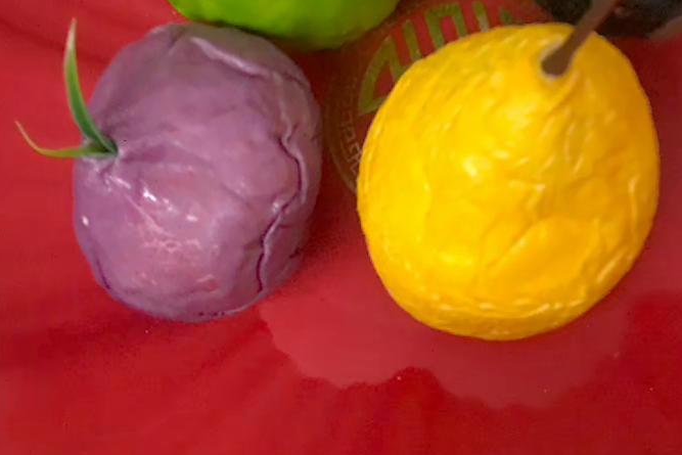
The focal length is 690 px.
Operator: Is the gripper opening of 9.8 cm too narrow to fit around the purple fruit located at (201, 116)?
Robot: no
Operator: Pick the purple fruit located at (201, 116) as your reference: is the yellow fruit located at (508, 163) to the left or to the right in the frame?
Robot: right
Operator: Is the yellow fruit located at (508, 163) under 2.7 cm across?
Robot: no
